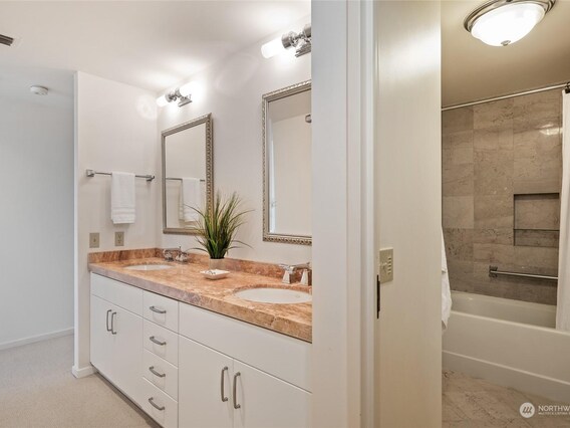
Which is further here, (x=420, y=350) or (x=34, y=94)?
(x=34, y=94)

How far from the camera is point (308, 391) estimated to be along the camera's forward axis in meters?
1.07

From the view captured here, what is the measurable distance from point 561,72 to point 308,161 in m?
2.14

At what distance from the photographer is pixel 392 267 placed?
1050 millimetres

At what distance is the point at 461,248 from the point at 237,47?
106 inches

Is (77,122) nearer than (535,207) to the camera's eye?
Yes

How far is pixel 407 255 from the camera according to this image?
117 centimetres

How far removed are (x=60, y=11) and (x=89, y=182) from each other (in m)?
1.18

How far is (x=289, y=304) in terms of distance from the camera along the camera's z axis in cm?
132

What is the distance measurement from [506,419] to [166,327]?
2.04 metres

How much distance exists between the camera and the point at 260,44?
6.80 feet

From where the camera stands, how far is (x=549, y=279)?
2803 millimetres

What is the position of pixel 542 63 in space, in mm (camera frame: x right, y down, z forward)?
(1773, -1035, 2345)

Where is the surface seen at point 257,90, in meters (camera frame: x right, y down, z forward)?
(-0.18, -0.78, 2.08)

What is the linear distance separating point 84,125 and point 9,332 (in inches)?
81.7

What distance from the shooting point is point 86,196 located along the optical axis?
2.47 meters

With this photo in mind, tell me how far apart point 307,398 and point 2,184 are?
10.9 ft

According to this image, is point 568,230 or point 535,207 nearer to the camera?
point 568,230

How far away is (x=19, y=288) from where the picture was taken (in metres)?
3.00

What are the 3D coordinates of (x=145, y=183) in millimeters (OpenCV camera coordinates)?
(-1219, -266, 2830)

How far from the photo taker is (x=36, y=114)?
3106 millimetres

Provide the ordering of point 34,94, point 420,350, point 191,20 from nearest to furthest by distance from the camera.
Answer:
point 420,350 → point 191,20 → point 34,94

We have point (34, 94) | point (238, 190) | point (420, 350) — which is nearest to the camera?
point (420, 350)
